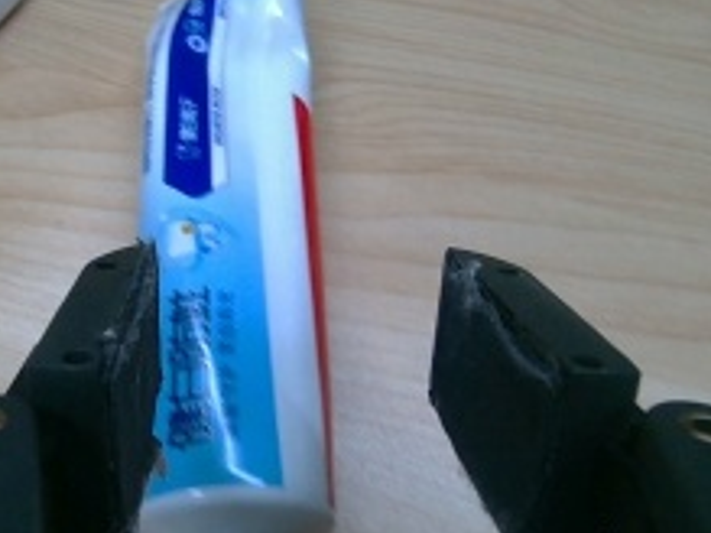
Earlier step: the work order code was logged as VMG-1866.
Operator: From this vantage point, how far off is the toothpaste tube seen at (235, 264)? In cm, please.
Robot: 13.9 cm
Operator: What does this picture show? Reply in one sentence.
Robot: A blue and white toothpaste tube with a red stripe lies on a light wood-grain surface, with black gripper fingers in front.
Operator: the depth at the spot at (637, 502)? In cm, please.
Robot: 7.3 cm
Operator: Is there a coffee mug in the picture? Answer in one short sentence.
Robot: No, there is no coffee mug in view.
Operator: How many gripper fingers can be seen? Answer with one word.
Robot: Two
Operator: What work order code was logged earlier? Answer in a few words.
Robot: VMG-1866
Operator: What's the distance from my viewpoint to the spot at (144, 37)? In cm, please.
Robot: 22.9 cm
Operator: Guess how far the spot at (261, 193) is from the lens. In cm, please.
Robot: 15.5 cm
